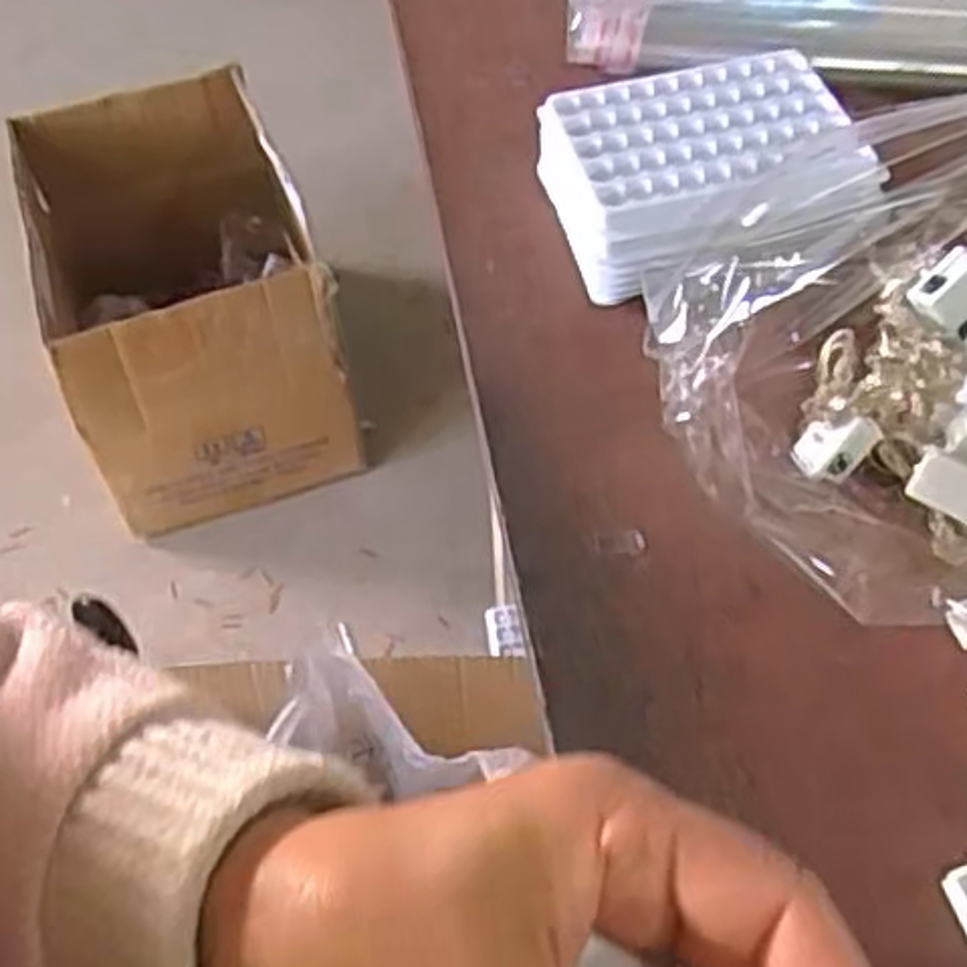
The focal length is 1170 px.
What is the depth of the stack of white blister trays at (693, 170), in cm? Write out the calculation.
Edges: (553, 212), (832, 93)
Real span ≈ 13.3 cm
Span in pixels = √((832 - 553)² + (212 - 93)²) = 303 px
Depth = focal length × real span / span in pixels = 1170 × 13.3 / 303 = 51.4 cm
